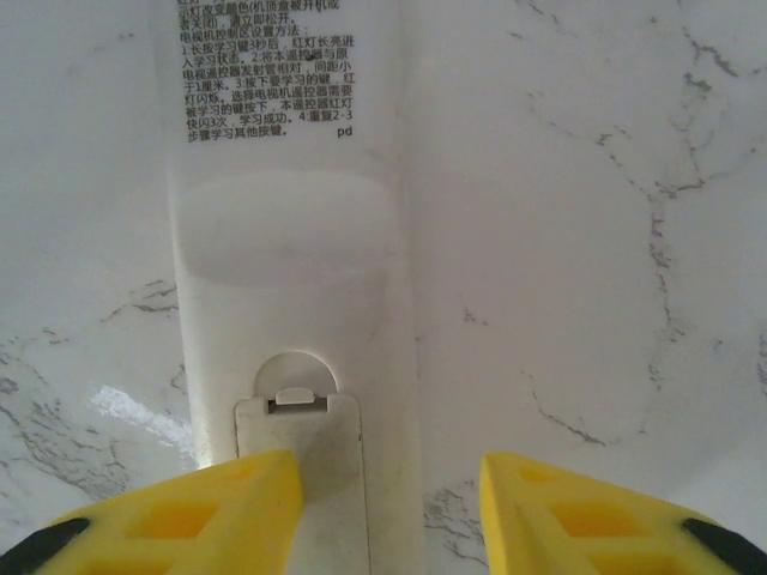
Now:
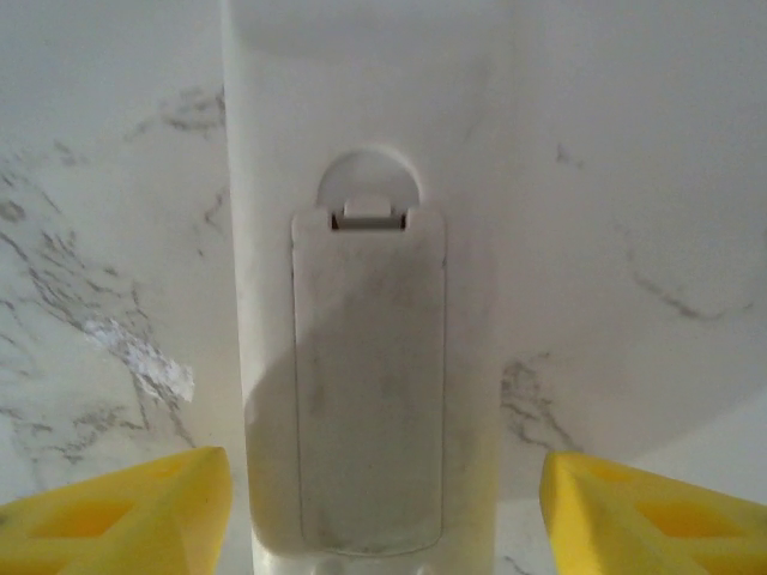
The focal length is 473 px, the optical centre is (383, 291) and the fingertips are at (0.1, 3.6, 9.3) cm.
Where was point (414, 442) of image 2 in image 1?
out of view
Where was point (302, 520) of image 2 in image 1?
out of view
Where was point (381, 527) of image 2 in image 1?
out of view
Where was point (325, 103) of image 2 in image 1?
[256, 316]
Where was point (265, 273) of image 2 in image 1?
[216, 450]
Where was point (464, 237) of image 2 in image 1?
[376, 414]
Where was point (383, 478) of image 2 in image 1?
out of view
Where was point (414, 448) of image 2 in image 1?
out of view
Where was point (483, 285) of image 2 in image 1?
[395, 452]
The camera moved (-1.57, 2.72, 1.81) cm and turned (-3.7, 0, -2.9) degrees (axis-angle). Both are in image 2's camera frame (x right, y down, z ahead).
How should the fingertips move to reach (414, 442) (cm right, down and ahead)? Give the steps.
Match in image 1: out of view, so can't triangulate
Estimated depth ~ 8.3 cm
Right of the camera = (x - centre x) * depth / focal length = (414 - 383) * 8.3 / 473 = 0.5 cm
Down from the camera = (y - centre y) * depth / focal length = (442 - 291) * 8.3 / 473 = 2.6 cm
Offset = (right, down, depth) - fingertips = (0.5, 2.6, 8.3) - (0.1, 3.6, 9.3) = (0.4, -1.0, -1.0) cm
Between the fingers? maybe
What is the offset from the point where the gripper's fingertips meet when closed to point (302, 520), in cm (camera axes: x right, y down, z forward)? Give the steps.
Match in image 1: out of view, so can't triangulate
Estimated depth ~ 8.4 cm
Right of the camera = (x - centre x) * depth / focal length = (302 - 383) * 8.4 / 473 = -1.4 cm
Down from the camera = (y - centre y) * depth / focal length = (520 - 291) * 8.4 / 473 = 4.1 cm
Offset = (right, down, depth) - fingertips = (-1.4, 4.1, 8.4) - (0.1, 3.6, 9.3) = (-1.5, 0.5, -0.9) cm
Between the fingers? yes
